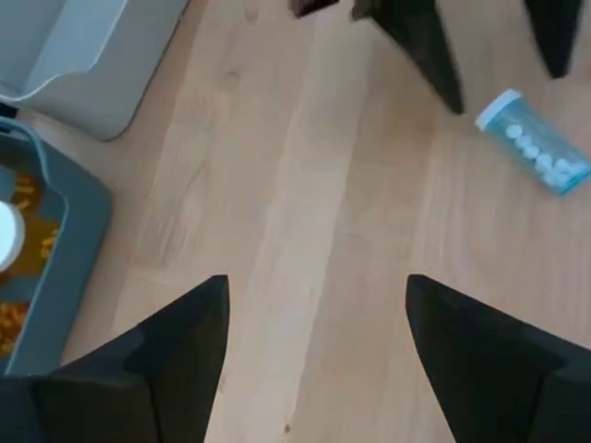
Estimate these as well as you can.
If I'm looking through this camera, how far away is the spot at pixel (491, 131)? Roughly is fine. Tell me briefly.
Answer:
About 23 centimeters from the camera.
Measure the straight-line distance from the spot at pixel (362, 193) to the spot at pixel (418, 58). Roughly is fine. Tell me briefly.
Answer:
Close to 8 centimeters.
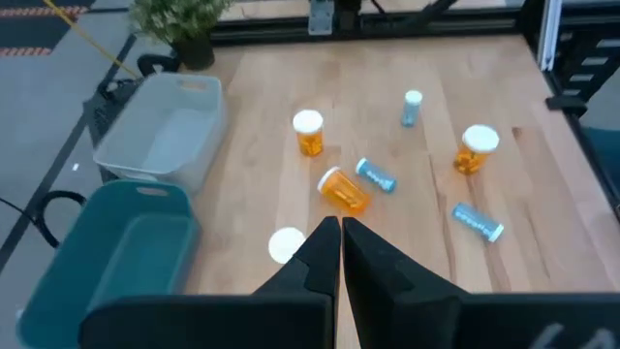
If I'm looking through this camera, how far away is the spot at pixel (384, 151)? Roughly is fine. Tell me briefly.
Answer:
About 51 centimeters from the camera.
Measure the straight-line distance from the spot at pixel (111, 72) to the spot at pixel (384, 151). Roughly is fine. Tell me briefly.
Answer:
Close to 218 centimeters.
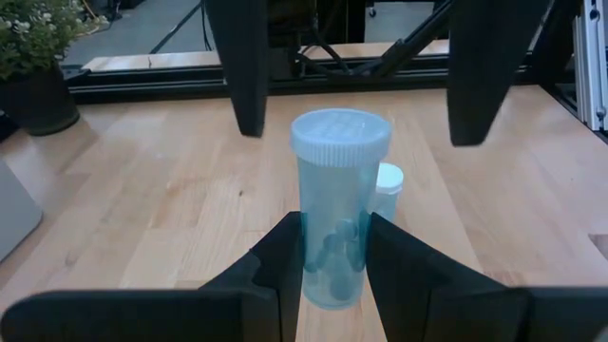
If I'm looking through this camera, how far away is the spot at pixel (435, 87)? Roughly is fine. Tell me briefly.
Answer:
About 43 centimeters from the camera.
Measure the straight-line distance from the spot at pixel (378, 249) to the spot at pixel (267, 199). Roughly is fine. Tell me briefly.
Answer:
Close to 22 centimeters.
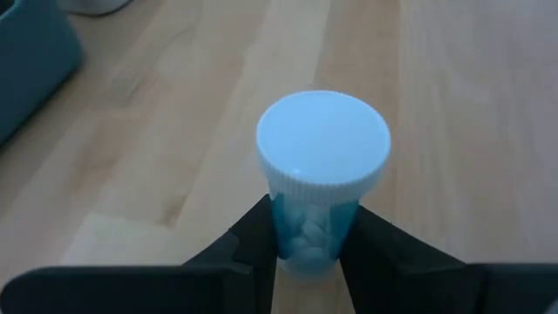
If I'm looking through this camera, how far away is the spot at pixel (353, 246)? Roughly is fine. Tell me briefly.
Answer:
About 8 centimeters from the camera.
Measure the straight-line distance from the spot at pixel (100, 248) to the spot at pixel (524, 27). Roughly is fine. Tell me briefly.
Answer:
Close to 27 centimeters.
